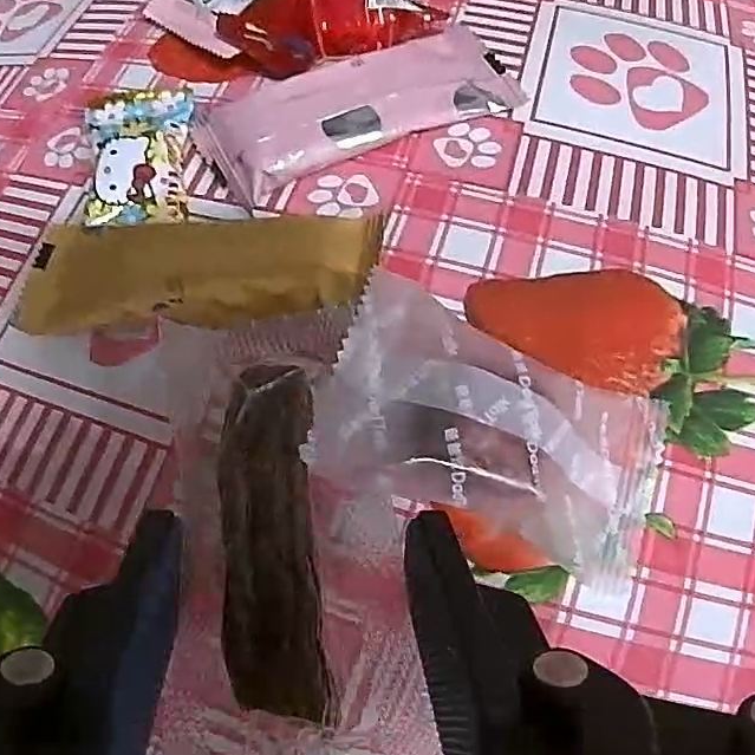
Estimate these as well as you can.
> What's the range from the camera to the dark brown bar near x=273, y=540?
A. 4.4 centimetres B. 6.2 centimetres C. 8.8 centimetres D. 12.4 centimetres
D.
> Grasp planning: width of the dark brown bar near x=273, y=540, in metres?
0.016 metres.
